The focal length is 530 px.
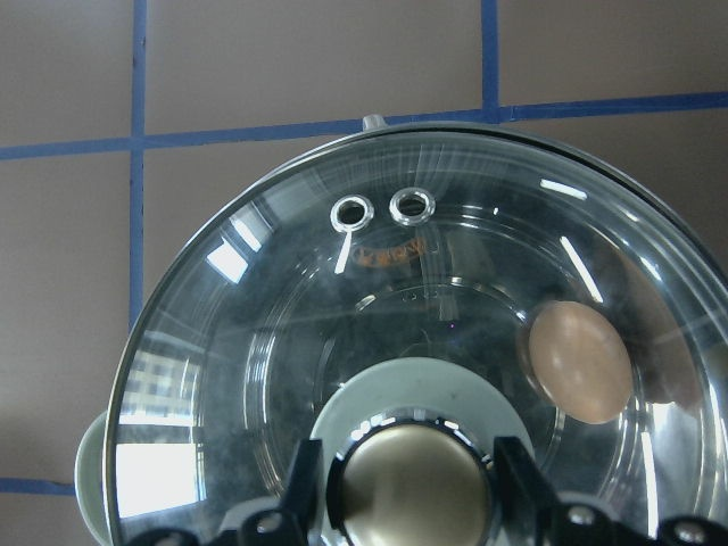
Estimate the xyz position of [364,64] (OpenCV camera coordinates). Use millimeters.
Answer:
(-4, -136, 348)

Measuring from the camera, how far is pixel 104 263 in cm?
36.5

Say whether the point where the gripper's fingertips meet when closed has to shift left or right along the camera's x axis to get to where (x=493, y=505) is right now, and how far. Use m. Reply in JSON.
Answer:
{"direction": "right", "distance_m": 0.022}

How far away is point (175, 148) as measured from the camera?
0.364 m

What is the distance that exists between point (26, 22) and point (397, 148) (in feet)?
1.161

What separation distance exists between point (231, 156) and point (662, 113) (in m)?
0.275

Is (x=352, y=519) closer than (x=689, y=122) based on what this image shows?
Yes

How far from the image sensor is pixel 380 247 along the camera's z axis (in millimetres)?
226

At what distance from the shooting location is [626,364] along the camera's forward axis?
217mm

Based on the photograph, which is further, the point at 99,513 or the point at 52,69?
the point at 52,69

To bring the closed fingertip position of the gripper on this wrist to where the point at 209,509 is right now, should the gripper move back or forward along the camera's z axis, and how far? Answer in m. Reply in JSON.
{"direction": "forward", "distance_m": 0.056}

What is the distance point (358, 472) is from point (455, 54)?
11.07 inches

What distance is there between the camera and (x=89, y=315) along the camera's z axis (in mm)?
364

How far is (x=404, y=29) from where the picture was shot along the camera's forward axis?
0.346 m

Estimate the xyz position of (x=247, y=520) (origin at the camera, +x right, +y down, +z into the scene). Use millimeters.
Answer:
(-26, 53, 111)

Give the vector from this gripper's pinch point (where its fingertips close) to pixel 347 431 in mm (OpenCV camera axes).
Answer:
(-18, -9, 6)

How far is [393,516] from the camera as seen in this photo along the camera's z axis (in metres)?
0.142

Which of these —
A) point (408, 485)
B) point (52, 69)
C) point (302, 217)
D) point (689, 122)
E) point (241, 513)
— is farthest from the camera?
point (52, 69)

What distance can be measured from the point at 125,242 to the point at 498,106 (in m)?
0.267

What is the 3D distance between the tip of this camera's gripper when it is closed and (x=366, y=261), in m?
0.095

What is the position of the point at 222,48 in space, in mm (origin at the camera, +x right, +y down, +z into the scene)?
(-103, -154, 364)

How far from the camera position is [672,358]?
20.1 centimetres

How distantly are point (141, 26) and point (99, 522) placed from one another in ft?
1.063

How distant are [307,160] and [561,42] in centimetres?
21.5

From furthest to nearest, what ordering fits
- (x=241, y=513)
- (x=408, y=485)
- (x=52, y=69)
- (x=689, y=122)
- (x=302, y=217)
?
(x=52, y=69) → (x=689, y=122) → (x=302, y=217) → (x=408, y=485) → (x=241, y=513)

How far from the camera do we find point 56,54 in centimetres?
38.4

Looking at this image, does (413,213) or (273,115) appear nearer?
(413,213)
